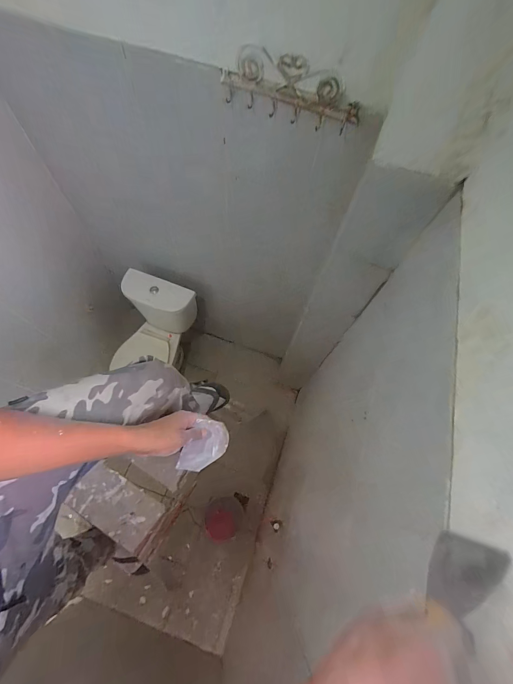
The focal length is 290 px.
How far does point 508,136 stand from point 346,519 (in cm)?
192.4

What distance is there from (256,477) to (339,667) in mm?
1864

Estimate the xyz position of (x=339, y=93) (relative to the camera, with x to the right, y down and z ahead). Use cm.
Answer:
(20.6, -61.9, 71.0)

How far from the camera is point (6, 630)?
0.406 m

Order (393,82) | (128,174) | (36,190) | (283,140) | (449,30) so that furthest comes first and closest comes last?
1. (128,174)
2. (36,190)
3. (283,140)
4. (393,82)
5. (449,30)

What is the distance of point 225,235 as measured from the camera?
4.502 feet

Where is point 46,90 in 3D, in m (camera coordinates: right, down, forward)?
(-0.599, -0.717, 0.815)

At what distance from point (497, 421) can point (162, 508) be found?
0.655m

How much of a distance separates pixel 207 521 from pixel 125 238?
178.1 cm

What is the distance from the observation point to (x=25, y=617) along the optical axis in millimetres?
444

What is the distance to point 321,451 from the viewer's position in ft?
6.386

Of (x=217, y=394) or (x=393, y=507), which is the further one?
(x=393, y=507)

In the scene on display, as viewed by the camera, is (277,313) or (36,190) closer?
(36,190)

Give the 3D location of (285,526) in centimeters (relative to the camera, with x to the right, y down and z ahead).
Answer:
(18.0, 116.0, 179.9)

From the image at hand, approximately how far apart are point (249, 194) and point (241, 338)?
1162 millimetres

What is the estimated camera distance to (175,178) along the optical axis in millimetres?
1163

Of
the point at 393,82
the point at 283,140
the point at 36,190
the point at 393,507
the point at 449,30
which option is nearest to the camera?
the point at 449,30

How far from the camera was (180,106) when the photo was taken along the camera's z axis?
87.9cm

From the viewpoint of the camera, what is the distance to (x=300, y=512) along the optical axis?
1857mm

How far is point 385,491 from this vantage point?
1.712 m

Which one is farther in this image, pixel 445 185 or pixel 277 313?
pixel 277 313

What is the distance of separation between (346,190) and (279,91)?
386 millimetres

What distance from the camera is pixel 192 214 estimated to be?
1338mm
